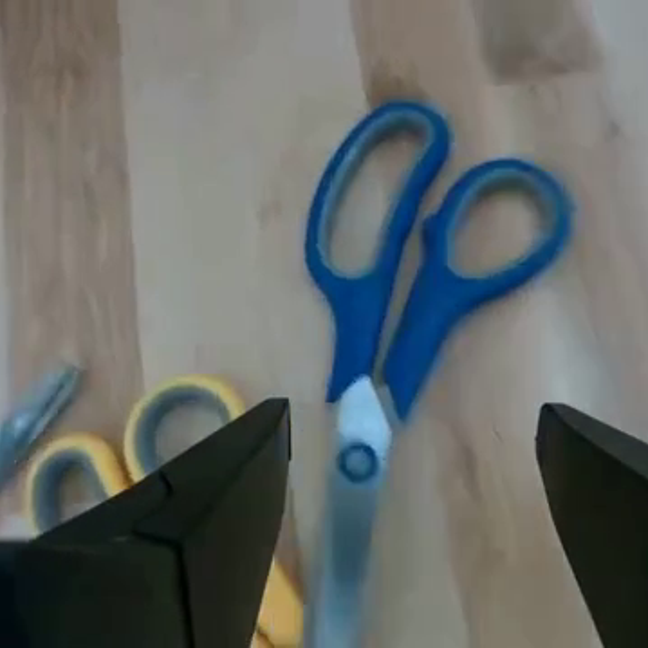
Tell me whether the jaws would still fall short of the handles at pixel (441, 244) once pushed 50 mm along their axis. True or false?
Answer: True.
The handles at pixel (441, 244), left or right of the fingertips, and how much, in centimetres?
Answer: right 1.5
